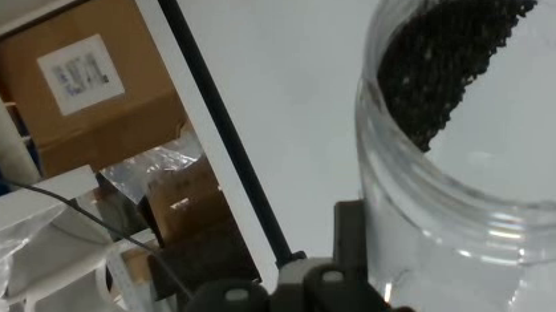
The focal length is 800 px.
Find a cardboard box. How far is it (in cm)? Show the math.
Pixel: (84, 75)
Edges: (56, 17), (121, 159)
Size in the image = sqrt((121 - 56)**2 + (159 - 17)**2) = 156 px
Actual size ~ 23.4 cm
Depth = focal length * actual size / size in the image = 800 * 23.4 / 156 = 120.0 cm
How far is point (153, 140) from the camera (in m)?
1.229
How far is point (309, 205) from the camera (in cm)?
106.9
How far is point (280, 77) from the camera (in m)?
1.044
